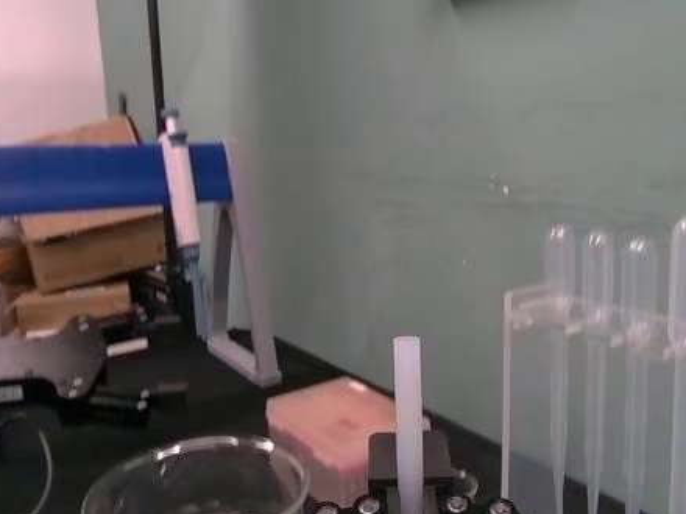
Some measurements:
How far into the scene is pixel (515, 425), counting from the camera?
Its depth is about 319 mm.
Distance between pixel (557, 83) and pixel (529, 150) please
I get 93 mm.
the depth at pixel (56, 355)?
Around 410 mm.
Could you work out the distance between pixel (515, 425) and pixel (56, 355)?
About 292 mm apart.
